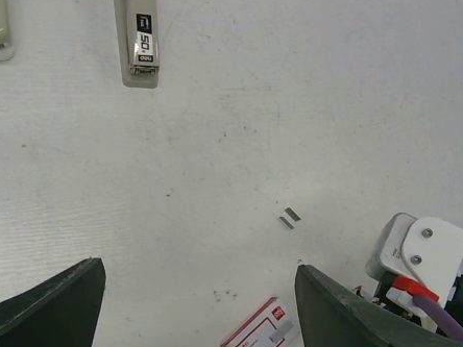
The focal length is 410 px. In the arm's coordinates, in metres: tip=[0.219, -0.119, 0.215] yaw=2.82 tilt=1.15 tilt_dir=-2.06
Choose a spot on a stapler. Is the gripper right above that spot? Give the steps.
Stapler: at (141, 33)
Going straight down, the gripper lands at: (121, 299)
Offset right in the picture ≈ -0.004 m
Offset up in the picture ≈ 0.219 m
Picture right, in the arm's axes = (cos(yaw), sin(yaw)) = (cos(2.82), sin(2.82)) = (-0.949, 0.316)
Picture up, in the arm's axes = (-sin(yaw), cos(yaw)) = (-0.316, -0.949)
Move = offset right × picture right + offset up × picture up = -0.004 × (-0.949, 0.316) + 0.219 × (-0.316, -0.949) = (-0.065, -0.209) m
Goal = tip + move = (0.219, -0.119) + (-0.065, -0.209) = (0.154, -0.328) m
Distance to move = √((-0.065)² + (-0.209)²) = 0.219 m
Lined up (within 0.02 m)? 0.219 ≥ 0.02, so no
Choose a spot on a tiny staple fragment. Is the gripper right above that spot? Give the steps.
Tiny staple fragment: at (289, 218)
Going straight down, the gripper lands at: (121, 299)
Offset right in the picture ≈ 0.157 m
Offset up in the picture ≈ 0.083 m
Picture right, in the arm's axes = (cos(yaw), sin(yaw)) = (cos(2.82), sin(2.82)) = (-0.949, 0.316)
Picture up, in the arm's axes = (-sin(yaw), cos(yaw)) = (-0.316, -0.949)
Move = offset right × picture right + offset up × picture up = 0.157 × (-0.949, 0.316) + 0.083 × (-0.316, -0.949) = (-0.175, -0.029) m
Goal = tip + move = (0.219, -0.119) + (-0.175, -0.029) = (0.044, -0.148) m
Distance to move = √((-0.175)² + (-0.029)²) = 0.177 m
Lined up (within 0.02 m)? 0.177 ≥ 0.02, so no
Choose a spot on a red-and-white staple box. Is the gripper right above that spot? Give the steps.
Red-and-white staple box: at (260, 337)
Going straight down, the gripper lands at: (121, 299)
Offset right in the picture ≈ 0.120 m
Offset up in the picture ≈ -0.030 m
Picture right, in the arm's axes = (cos(yaw), sin(yaw)) = (cos(2.82), sin(2.82)) = (-0.949, 0.316)
Picture up, in the arm's axes = (-sin(yaw), cos(yaw)) = (-0.316, -0.949)
Move = offset right × picture right + offset up × picture up = 0.120 × (-0.949, 0.316) + (-0.030) × (-0.316, -0.949) = (-0.104, 0.066) m
Goal = tip + move = (0.219, -0.119) + (-0.104, 0.066) = (0.115, -0.053) m
Distance to move = √((-0.104)² + 0.066²) = 0.123 m
Lined up (within 0.02 m)? 0.123 ≥ 0.02, so no
